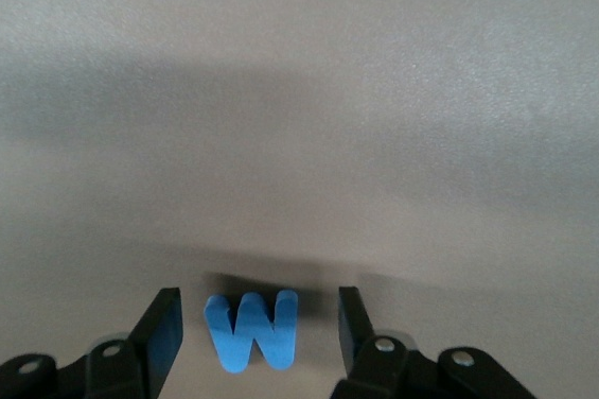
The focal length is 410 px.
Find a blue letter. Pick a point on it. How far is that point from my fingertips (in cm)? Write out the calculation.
Where the fingertips would meet: at (259, 302), depth ≈ 16.4 cm
Blue letter: at (274, 334), depth ≈ 16.5 cm
Ahead = object depth - fingertip depth = 16.5 - 16.4 = 0.1 cm
Right of the fingertips ≈ 0.6 cm
Down from the fingertips ≈ 1.4 cm
Straight-line distance = √(ahead² + right² + down²) = √(0.1² + 0.6² + 1.4²) = 1.5 cm
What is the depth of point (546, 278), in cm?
16.4
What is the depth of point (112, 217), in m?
0.171
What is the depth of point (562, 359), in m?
0.168
